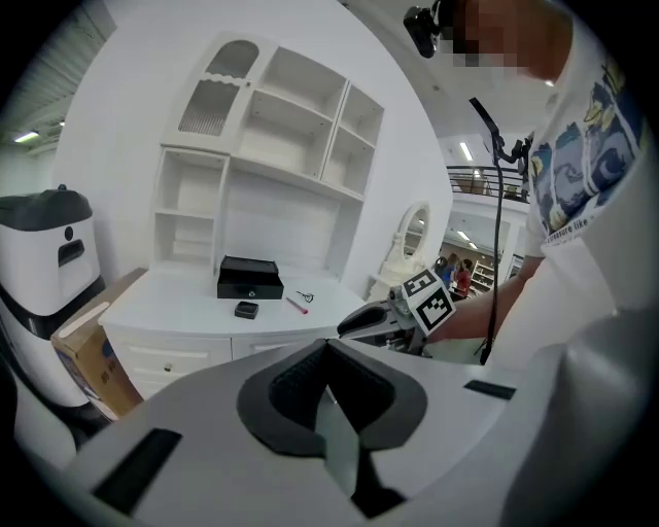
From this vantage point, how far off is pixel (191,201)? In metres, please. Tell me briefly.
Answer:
The depth is 0.616 m.
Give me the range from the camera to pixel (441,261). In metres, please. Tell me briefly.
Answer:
Pixel (441,261) sits about 2.054 m away.
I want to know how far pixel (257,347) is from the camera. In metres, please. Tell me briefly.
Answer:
The camera is 0.397 m from pixel (257,347).
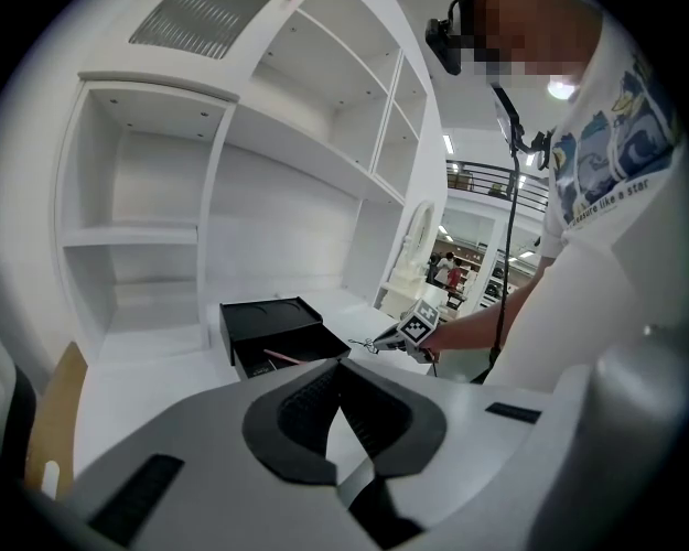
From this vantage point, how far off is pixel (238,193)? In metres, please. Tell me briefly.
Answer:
The depth is 0.433 m.
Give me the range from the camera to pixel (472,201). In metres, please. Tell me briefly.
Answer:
Pixel (472,201) sits about 3.132 m away.
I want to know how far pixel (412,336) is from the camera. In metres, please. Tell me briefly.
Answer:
The camera is 0.360 m from pixel (412,336).
